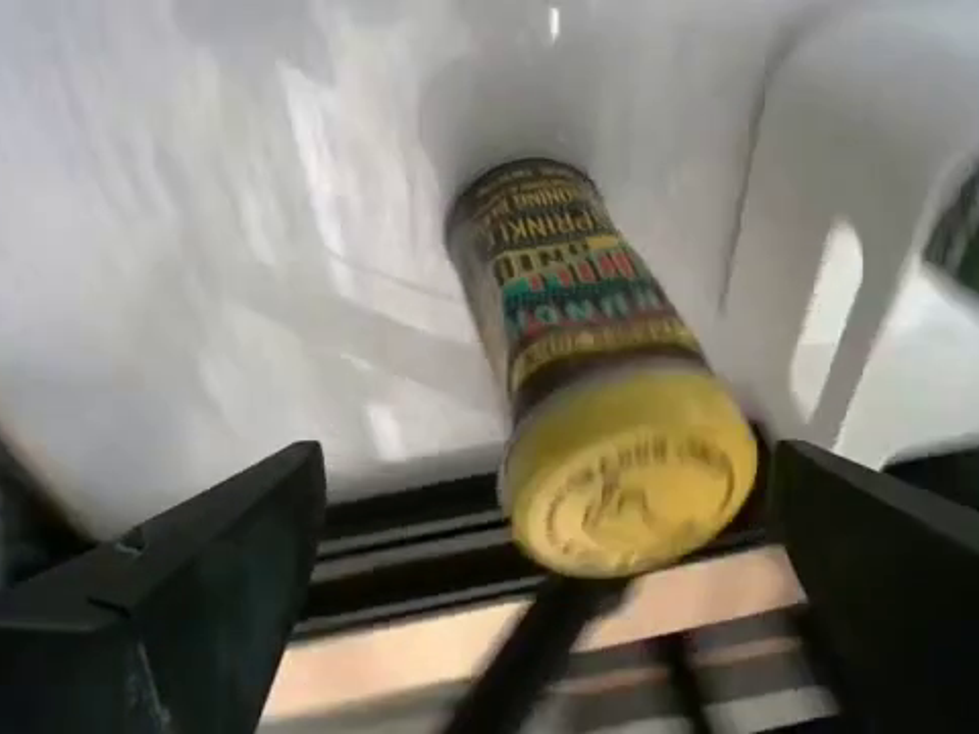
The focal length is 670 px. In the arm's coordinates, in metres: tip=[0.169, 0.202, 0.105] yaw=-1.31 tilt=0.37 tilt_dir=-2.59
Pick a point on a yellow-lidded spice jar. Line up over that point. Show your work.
Yellow-lidded spice jar: at (596, 388)
Spot straight below the gripper: (544, 390)
Offset right in the picture ≈ 0.008 m
Offset up in the picture ≈ 0.003 m
Picture right, in the arm's axes = (cos(yaw), sin(yaw)) = (cos(-1.31), sin(-1.31)) = (0.258, -0.966)
Picture up, in the arm's axes = (-sin(yaw), cos(yaw)) = (0.966, 0.258)
Move = offset right × picture right + offset up × picture up = 0.008 × (0.258, -0.966) + 0.003 × (0.966, 0.258) = (0.005, -0.007) m
New position = tip + move = (0.169, 0.202) + (0.005, -0.007) = (0.174, 0.195) m
Distance to move = √(0.005² + (-0.007)²) = 0.009 m
Lined up before the move (within 0.02 m)? 0.009 < 0.02, so yes
